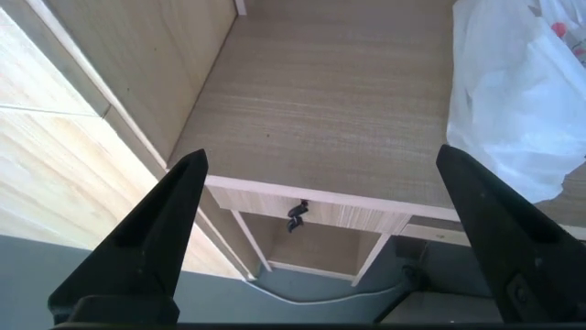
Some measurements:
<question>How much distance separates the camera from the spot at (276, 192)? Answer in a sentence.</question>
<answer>In this image, the depth of the spot at (276, 192) is roughly 37.3 centimetres.</answer>
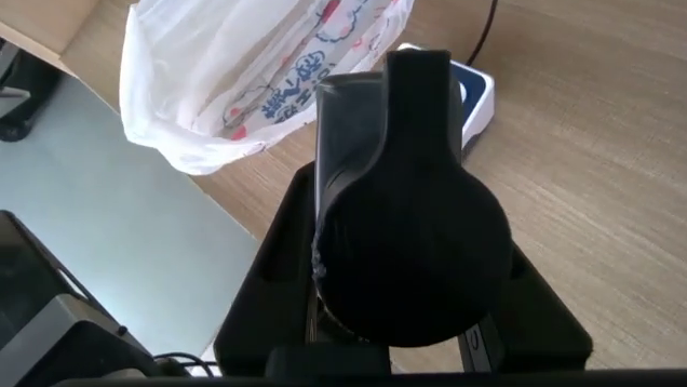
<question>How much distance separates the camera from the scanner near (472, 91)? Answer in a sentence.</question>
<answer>In this image, the depth of the scanner near (472, 91) is roughly 28.6 centimetres.</answer>
